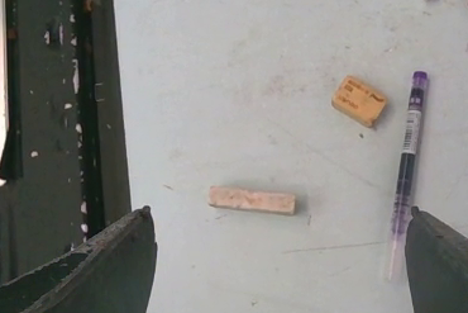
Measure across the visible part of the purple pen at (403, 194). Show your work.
True size ≈ 14.0 cm
Opposite edges: (392, 279), (420, 71)
Size in pixels = √((420 − 392)² + (279 − 71)²) = 210 px
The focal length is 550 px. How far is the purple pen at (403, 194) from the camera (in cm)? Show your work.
Distance = focal length × true size ÷ size in pixels = 550 × 14.0 ÷ 210 = 36.7 cm
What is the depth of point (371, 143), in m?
0.37
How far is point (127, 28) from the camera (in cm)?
38.3
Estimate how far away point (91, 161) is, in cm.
36.4
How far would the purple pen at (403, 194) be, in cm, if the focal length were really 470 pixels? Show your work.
Distance = focal length × true size ÷ size in pixels = 470 × 14.0 ÷ 210 = 31.3 cm
